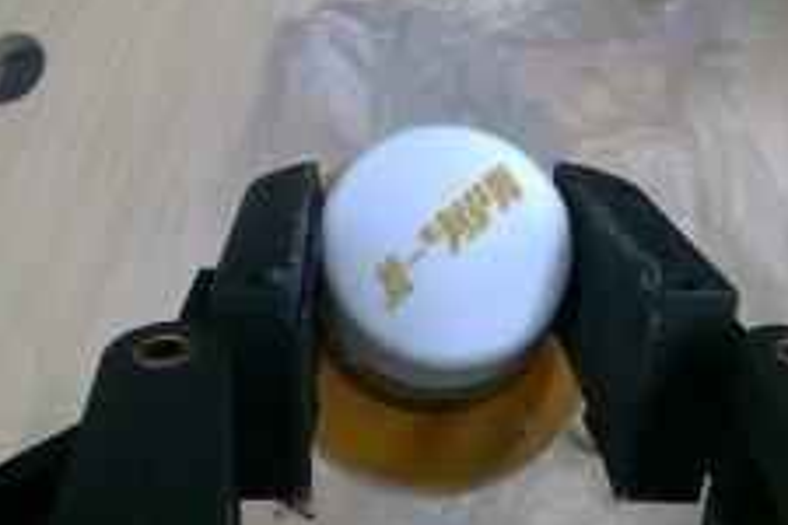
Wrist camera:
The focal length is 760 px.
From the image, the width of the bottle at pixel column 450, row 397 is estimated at 2.7 cm.
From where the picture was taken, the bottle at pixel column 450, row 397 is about 9.6 cm away.
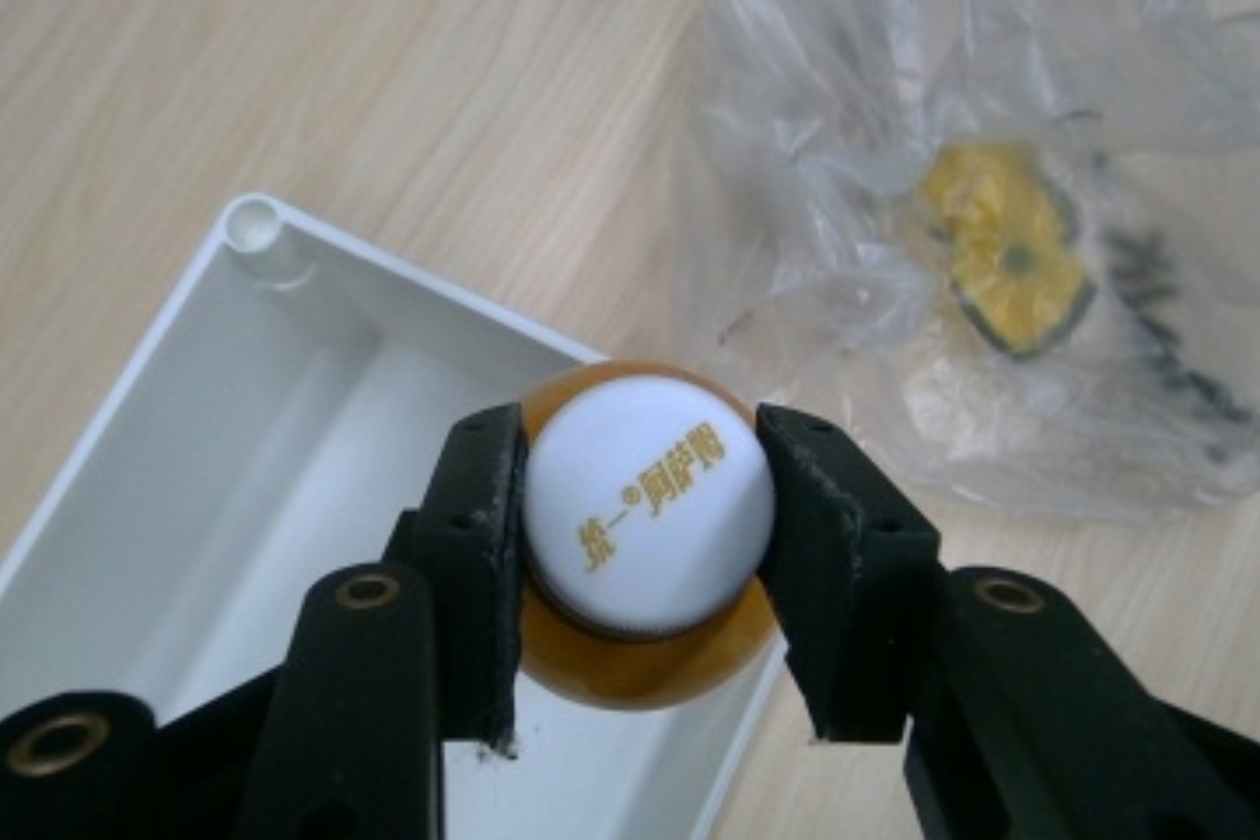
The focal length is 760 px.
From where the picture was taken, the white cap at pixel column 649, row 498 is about 9.2 cm away.
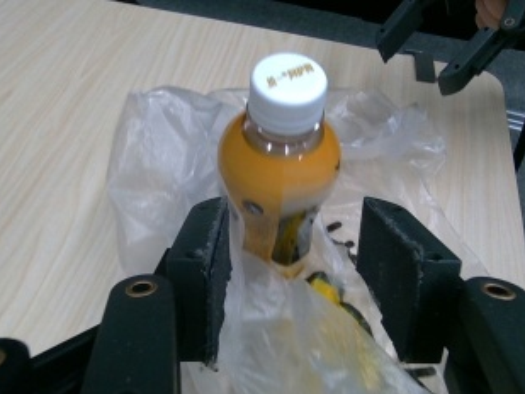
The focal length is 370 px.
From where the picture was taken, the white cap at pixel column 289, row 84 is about 13.7 cm away.
